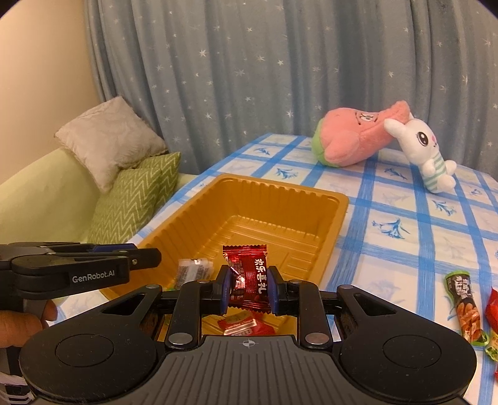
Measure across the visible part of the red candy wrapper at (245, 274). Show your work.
True size: about 3.9 cm
Opposite edges: (244, 245), (248, 308)
Size in pixels = sqrt((248 - 244)^2 + (308 - 245)^2) = 63 px
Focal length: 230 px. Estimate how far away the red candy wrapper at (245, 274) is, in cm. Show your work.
Depth = focal length * true size / size in pixels = 230 * 3.9 / 63 = 14.2 cm
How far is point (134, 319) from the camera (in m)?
0.06
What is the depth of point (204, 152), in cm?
106.1
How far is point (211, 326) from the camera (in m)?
0.24
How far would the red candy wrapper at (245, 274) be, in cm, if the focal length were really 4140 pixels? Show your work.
Depth = focal length * true size / size in pixels = 4140 * 3.9 / 63 = 256.3 cm
